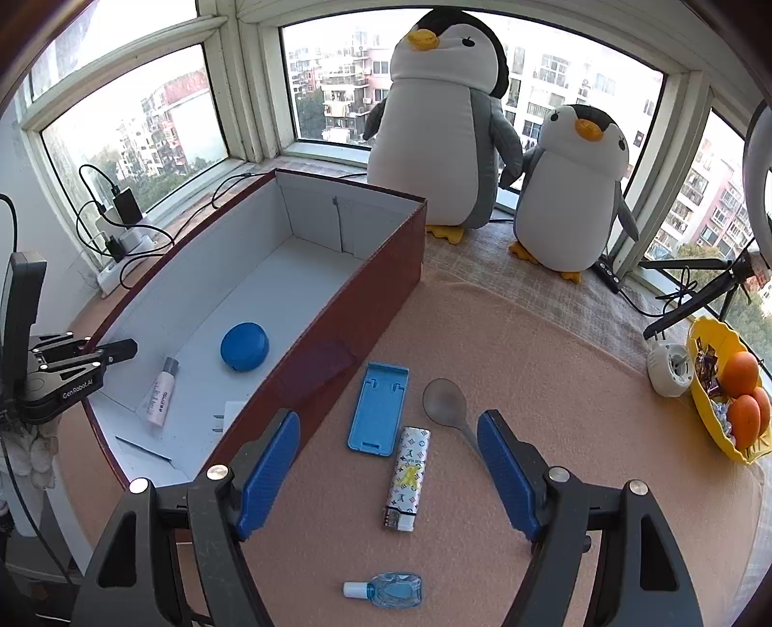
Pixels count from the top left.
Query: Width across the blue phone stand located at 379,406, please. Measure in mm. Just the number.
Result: 38
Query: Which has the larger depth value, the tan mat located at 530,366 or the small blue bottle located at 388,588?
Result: tan mat
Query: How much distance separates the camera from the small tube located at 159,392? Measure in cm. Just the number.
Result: 22.6
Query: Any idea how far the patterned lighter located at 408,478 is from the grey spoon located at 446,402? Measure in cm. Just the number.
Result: 7.3
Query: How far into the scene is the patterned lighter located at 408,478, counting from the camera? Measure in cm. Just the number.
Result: 20.2
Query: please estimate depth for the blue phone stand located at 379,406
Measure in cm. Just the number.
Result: 24.1
